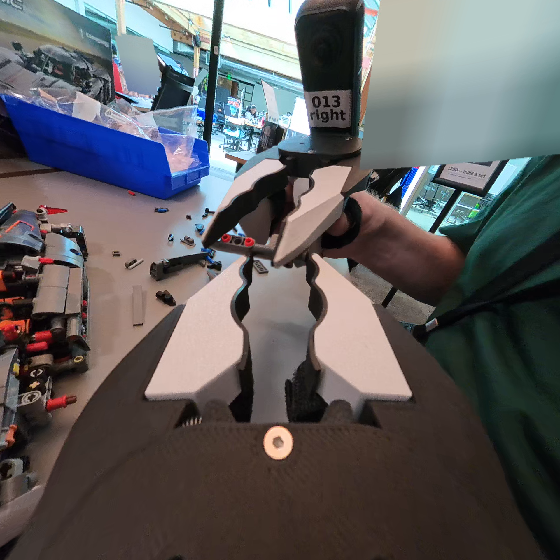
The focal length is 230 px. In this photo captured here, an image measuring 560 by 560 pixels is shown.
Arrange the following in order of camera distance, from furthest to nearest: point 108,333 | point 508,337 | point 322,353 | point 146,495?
1. point 108,333
2. point 508,337
3. point 322,353
4. point 146,495

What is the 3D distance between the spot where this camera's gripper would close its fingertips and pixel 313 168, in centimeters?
9.0

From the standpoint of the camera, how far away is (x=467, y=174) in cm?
86.3

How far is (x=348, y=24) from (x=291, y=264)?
0.154 metres

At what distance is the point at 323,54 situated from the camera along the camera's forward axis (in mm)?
165

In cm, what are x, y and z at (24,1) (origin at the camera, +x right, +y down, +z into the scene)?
(-42.7, -46.6, 39.3)

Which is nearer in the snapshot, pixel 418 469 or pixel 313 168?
pixel 418 469

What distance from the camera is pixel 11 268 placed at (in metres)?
0.164

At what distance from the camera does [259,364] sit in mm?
213

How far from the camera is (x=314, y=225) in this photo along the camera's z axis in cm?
13.4

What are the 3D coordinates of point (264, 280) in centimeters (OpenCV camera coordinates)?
(-2.2, 0.1, 32.9)

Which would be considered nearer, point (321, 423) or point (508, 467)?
point (321, 423)

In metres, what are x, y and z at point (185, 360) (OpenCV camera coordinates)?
(-0.028, 0.024, 0.071)

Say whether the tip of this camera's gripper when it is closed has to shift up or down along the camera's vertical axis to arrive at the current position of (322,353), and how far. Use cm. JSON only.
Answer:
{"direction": "down", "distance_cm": 3.8}

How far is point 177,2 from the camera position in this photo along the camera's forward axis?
4.604 m

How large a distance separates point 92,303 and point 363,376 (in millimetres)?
251

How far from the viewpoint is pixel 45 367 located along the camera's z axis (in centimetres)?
14.8

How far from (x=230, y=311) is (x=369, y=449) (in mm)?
60

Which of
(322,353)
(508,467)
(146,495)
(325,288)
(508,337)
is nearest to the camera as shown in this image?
(146,495)

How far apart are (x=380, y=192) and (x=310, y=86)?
6.556 ft

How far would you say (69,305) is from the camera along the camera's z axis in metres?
0.164

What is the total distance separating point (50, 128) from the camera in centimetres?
41.1

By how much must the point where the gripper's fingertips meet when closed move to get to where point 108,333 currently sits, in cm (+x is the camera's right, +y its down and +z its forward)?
(-14.5, 6.0, 4.7)

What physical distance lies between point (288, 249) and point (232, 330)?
5.9 cm

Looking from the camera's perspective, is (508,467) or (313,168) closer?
(508,467)

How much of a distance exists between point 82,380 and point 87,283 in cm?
9.9

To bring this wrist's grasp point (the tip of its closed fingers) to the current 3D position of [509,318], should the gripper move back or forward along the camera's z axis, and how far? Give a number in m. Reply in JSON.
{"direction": "forward", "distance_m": 0.034}
